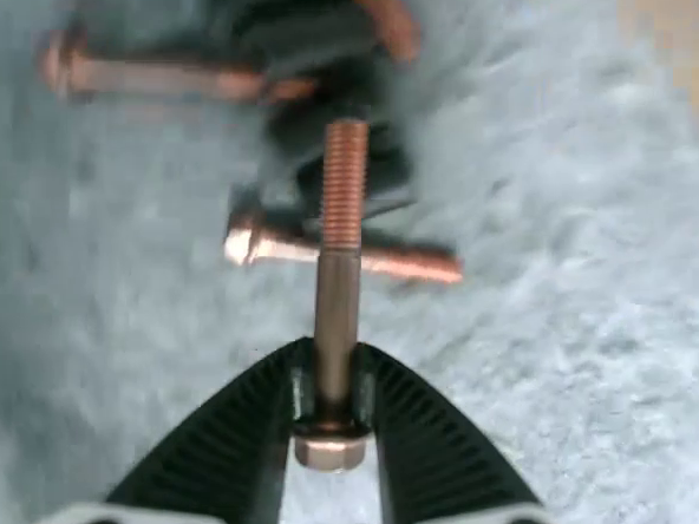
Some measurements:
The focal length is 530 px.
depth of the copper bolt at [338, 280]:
11.7 centimetres
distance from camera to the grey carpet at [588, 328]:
18.5 centimetres
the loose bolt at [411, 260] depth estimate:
16.8 centimetres
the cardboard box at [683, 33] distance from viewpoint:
16.1 centimetres
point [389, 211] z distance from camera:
16.8 centimetres
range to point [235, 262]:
16.9 centimetres
